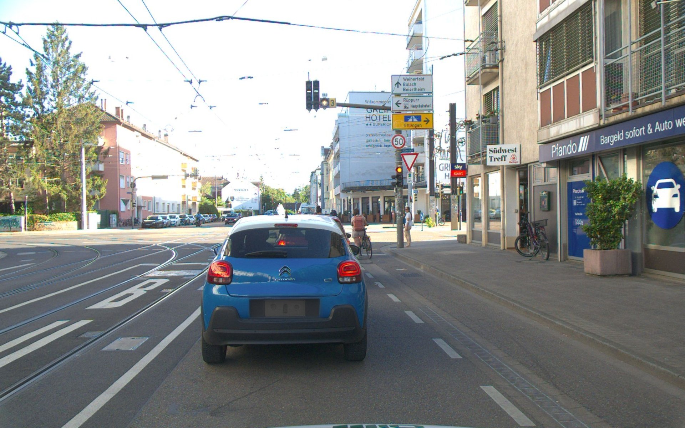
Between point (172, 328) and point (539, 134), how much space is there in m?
10.6

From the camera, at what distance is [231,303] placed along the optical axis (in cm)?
550

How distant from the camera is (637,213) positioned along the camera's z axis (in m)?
11.6

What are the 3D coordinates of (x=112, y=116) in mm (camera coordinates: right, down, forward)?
(-28264, -10743, 69224)

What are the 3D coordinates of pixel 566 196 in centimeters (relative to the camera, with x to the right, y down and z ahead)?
(558, -34, 1476)

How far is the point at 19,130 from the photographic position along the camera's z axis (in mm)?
56327

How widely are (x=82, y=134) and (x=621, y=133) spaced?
5756cm

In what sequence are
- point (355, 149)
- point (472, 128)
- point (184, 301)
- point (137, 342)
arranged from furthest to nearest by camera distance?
point (355, 149)
point (472, 128)
point (184, 301)
point (137, 342)

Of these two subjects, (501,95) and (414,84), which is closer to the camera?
(501,95)

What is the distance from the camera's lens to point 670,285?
9.79 meters

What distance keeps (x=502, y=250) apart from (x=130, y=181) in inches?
2512

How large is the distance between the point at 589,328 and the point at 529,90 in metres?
11.3

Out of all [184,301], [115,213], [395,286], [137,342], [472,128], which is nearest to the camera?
[137,342]

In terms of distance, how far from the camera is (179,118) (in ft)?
167

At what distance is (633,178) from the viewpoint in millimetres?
11511

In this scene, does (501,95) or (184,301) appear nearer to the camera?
(184,301)

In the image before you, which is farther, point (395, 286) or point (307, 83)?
point (307, 83)

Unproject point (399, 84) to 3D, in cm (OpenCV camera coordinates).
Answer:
(206, -485, 2327)

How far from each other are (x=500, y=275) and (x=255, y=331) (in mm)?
7974

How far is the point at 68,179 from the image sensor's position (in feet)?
194

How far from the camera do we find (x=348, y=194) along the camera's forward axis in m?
74.2

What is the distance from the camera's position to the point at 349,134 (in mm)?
74049

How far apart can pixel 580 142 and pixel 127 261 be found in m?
13.7
